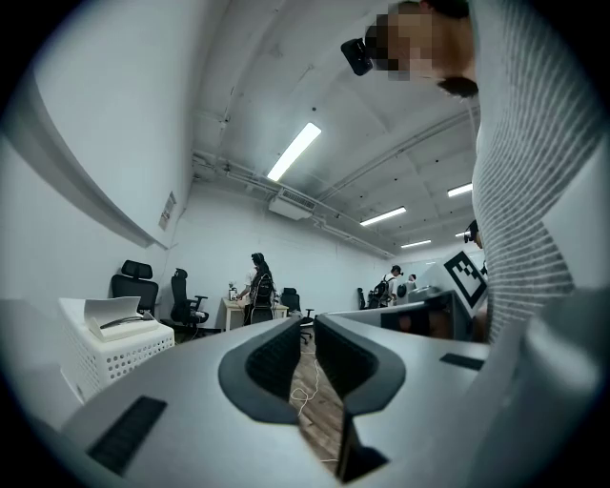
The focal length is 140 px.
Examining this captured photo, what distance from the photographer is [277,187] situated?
345.0 cm

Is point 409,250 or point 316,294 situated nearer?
point 316,294

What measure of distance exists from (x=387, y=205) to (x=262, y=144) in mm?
4038

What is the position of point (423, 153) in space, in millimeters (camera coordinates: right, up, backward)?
(2494, 1901, -2208)

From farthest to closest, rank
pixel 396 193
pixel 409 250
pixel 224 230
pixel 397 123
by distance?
pixel 409 250, pixel 396 193, pixel 224 230, pixel 397 123

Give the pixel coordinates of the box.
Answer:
[106, 351]

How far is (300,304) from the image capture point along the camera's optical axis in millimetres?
3926

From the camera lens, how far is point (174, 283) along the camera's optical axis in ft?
6.126

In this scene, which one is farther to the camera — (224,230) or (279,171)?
(224,230)

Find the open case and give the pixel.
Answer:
(118,312)

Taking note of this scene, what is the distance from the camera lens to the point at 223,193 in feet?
10.454

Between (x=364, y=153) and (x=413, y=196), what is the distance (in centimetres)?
241.6

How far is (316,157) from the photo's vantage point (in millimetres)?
2678

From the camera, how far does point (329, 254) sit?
4.958 metres

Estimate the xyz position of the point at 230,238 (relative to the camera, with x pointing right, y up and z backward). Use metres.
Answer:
(-1.751, 0.126, -3.144)

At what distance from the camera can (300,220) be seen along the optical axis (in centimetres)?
447.8

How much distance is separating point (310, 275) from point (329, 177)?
2807mm

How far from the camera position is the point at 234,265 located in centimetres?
309.8

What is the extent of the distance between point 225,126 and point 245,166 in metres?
1.322
